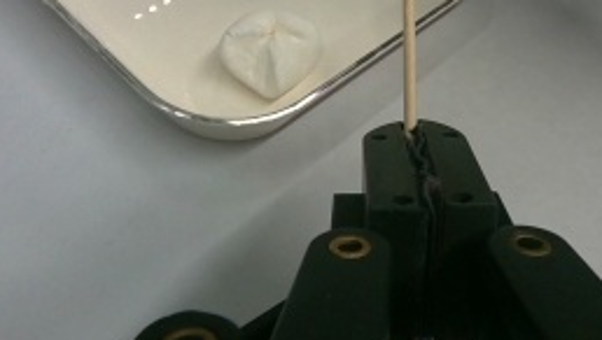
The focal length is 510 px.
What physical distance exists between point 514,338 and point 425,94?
121 millimetres

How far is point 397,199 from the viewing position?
0.08 m

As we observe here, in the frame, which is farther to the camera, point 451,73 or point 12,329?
point 451,73

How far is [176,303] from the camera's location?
12.9 cm

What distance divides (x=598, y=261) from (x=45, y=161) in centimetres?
16.2

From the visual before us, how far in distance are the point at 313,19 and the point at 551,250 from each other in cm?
13.3

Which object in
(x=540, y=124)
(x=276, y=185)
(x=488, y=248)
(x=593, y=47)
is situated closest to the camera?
(x=488, y=248)

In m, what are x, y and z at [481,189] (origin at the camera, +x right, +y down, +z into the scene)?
(0.030, 0.003, 0.081)

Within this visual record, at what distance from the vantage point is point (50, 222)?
0.447 ft

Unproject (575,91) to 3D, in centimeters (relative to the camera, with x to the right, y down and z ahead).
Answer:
(10.4, -3.0, 18.1)

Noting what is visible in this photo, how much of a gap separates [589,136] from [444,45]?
0.204 feet

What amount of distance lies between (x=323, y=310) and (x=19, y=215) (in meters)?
0.10

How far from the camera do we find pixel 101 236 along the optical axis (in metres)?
0.14

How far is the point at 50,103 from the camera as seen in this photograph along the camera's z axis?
154mm

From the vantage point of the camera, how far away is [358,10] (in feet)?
0.61

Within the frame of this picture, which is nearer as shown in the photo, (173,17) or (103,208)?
(103,208)

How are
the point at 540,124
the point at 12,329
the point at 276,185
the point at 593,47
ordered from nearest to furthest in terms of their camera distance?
the point at 12,329 → the point at 276,185 → the point at 540,124 → the point at 593,47

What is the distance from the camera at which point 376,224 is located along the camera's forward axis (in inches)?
3.13

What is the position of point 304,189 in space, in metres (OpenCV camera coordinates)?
(0.001, 0.006, 0.148)

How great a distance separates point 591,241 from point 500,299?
0.10 m

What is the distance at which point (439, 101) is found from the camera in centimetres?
17.1

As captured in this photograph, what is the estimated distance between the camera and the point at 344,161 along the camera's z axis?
154 mm

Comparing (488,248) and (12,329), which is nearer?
(488,248)
